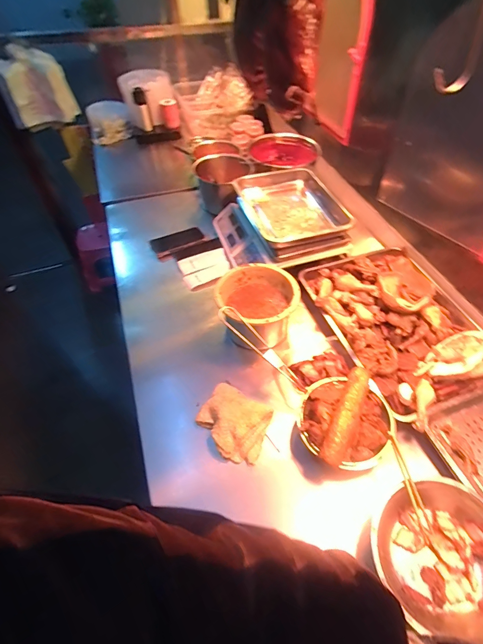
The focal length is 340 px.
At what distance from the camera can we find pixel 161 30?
5.478 ft

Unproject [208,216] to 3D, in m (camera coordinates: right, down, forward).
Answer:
(-0.115, -0.387, 1.301)

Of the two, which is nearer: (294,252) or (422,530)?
(422,530)

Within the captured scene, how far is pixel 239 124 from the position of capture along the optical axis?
1518 millimetres

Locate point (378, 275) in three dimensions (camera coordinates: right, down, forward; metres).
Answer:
(0.354, -0.118, 0.863)

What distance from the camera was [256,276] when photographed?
88.4 centimetres

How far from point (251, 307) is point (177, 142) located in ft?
3.88

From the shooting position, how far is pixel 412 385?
0.70m

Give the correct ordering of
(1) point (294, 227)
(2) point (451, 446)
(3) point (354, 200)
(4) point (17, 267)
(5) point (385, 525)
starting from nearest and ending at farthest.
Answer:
(5) point (385, 525) → (2) point (451, 446) → (1) point (294, 227) → (3) point (354, 200) → (4) point (17, 267)

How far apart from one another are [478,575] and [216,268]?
925 mm

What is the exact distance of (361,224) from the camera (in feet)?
4.76

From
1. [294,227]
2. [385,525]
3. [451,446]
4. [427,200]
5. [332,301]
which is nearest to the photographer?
[385,525]

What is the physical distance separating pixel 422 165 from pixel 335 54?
468mm

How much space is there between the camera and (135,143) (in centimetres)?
173.8

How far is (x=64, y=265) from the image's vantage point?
250.0 centimetres

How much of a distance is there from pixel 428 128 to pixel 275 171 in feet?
1.66

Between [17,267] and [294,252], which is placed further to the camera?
[17,267]

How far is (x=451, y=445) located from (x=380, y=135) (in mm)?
1141

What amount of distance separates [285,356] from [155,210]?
0.86 metres

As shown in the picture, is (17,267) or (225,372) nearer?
(225,372)

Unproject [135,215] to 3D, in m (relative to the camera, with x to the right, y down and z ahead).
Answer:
(-0.389, -0.394, 1.342)

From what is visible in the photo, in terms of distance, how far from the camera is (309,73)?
2.134 ft

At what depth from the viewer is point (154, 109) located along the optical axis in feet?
5.42
